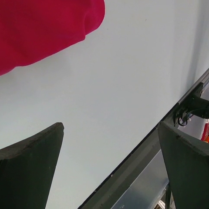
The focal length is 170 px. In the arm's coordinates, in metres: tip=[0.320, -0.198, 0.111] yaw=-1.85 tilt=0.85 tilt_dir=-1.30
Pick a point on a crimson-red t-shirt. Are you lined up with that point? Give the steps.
Crimson-red t-shirt: at (23, 30)
Spot straight below the gripper: (53, 93)
Gap right in the image ≈ -0.030 m
Gap up in the image ≈ 0.076 m
Image right, in the arm's axes = (cos(yaw), sin(yaw)) = (cos(-1.85), sin(-1.85)) = (-0.276, -0.961)
Image up, in the arm's axes = (-sin(yaw), cos(yaw)) = (0.961, -0.276)
Move = gap right × image right + gap up × image up = -0.030 × (-0.276, -0.961) + 0.076 × (0.961, -0.276) = (0.081, 0.008) m
Goal = tip + move = (0.320, -0.198) + (0.081, 0.008) = (0.401, -0.190) m
Length of the move = √(0.081² + 0.008²) = 0.081 m
Lined up (within 0.02 m)? 0.081 ≥ 0.02, so no
